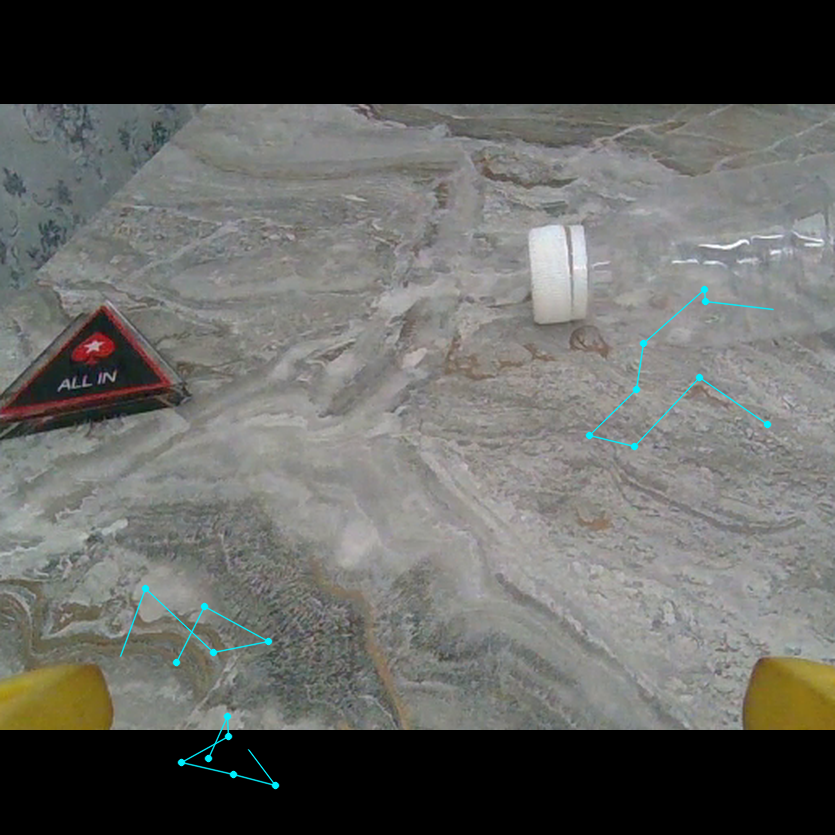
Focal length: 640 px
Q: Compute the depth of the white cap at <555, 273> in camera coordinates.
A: About 20.4 cm.
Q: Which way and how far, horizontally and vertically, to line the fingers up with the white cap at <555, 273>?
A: Right 4.3 cm; up 3.8 cm.
